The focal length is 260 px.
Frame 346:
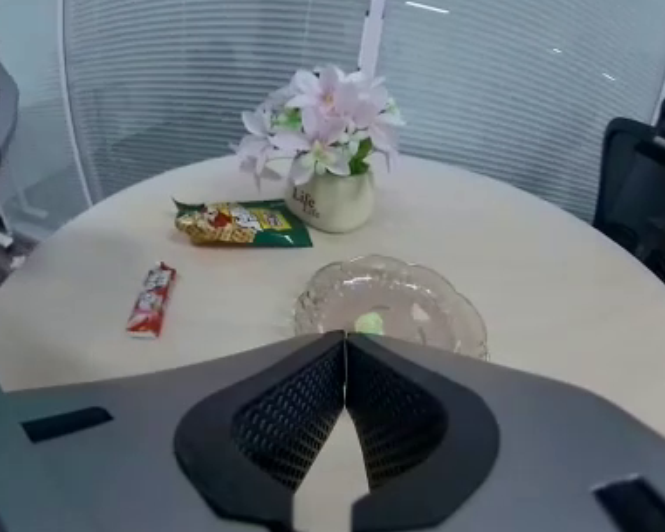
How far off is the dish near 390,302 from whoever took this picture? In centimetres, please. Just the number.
25.4

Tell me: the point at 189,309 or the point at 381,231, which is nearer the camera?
point at 189,309

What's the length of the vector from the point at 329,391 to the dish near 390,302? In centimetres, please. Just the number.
15.6

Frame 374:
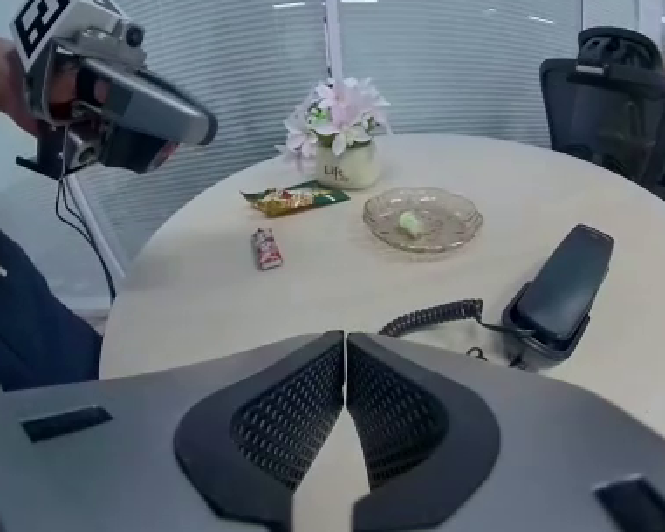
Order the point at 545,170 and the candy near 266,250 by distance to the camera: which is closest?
candy near 266,250

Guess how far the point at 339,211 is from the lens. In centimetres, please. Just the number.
41.0

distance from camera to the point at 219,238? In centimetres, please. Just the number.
38.5

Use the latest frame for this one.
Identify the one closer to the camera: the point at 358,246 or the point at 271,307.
point at 271,307

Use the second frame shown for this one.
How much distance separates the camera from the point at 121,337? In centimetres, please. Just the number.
24.8

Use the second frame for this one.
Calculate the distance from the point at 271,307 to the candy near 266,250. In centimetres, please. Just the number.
8.4

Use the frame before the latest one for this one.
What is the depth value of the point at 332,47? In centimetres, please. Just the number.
51.3

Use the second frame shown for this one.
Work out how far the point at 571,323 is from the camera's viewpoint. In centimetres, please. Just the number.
15.1

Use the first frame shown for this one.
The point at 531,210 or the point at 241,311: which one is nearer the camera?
point at 241,311

